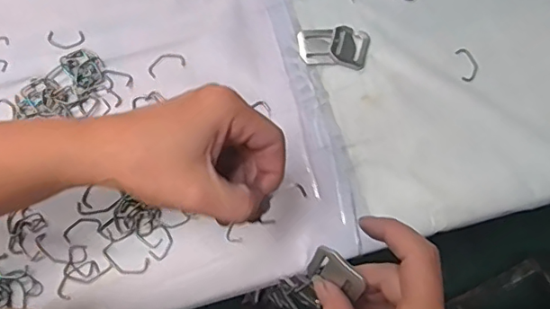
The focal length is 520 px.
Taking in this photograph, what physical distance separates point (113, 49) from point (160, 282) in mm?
218

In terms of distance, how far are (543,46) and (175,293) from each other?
0.403 m

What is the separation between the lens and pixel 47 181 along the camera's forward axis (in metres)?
0.275

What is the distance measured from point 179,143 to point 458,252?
998 millimetres

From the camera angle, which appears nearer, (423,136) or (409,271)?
(409,271)

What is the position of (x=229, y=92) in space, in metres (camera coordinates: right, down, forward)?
(-0.026, -0.035, 0.288)

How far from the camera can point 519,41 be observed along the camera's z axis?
49.7 cm

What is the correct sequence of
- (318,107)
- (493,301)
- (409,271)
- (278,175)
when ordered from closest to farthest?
(409,271), (278,175), (318,107), (493,301)

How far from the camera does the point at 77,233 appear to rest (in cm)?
43.8

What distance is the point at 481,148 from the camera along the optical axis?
46.3cm

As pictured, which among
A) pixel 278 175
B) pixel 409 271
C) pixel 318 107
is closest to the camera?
pixel 409 271

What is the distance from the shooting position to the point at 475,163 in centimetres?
46.0

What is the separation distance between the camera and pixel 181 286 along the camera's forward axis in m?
0.431

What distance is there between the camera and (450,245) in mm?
1144

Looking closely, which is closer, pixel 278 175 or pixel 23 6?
pixel 278 175

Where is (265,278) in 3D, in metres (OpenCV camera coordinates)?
(-0.008, 0.104, 0.437)

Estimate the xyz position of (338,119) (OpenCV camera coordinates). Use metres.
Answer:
(0.057, -0.032, 0.470)

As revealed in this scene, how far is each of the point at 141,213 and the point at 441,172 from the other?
26.2 centimetres

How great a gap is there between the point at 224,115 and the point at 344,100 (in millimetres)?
216

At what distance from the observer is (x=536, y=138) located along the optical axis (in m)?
0.467

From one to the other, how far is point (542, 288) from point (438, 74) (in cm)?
80.7

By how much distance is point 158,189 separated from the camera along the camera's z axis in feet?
0.891

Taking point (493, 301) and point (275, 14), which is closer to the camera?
point (275, 14)
